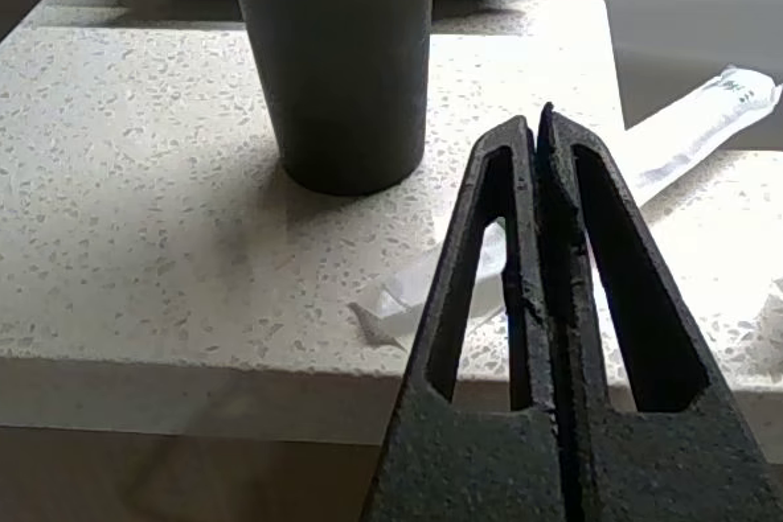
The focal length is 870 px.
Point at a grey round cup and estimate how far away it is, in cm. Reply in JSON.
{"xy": [326, 77], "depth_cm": 31.6}
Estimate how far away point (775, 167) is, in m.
0.34
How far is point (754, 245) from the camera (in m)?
0.31
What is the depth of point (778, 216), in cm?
32.1
